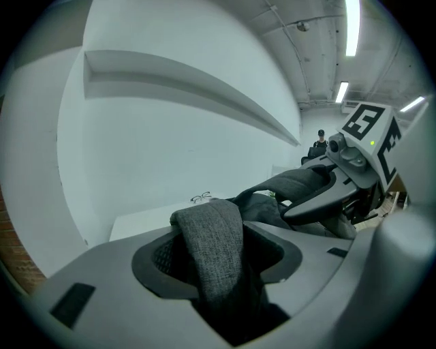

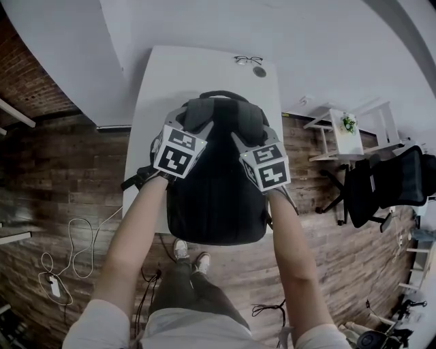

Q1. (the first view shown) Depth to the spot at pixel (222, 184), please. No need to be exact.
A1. Around 0.92 m.

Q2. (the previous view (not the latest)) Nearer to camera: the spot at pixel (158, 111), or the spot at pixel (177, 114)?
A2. The spot at pixel (158, 111).

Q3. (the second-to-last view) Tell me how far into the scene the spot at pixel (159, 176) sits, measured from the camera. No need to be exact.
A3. Around 0.55 m.

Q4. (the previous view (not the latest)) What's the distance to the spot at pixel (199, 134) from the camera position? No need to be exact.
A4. Around 0.67 m.

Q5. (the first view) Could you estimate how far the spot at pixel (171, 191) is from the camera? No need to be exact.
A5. Around 0.61 m.

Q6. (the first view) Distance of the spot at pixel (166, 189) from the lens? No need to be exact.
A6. Around 0.59 m.

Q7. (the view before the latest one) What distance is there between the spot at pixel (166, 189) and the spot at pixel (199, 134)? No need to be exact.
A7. Around 0.42 m.

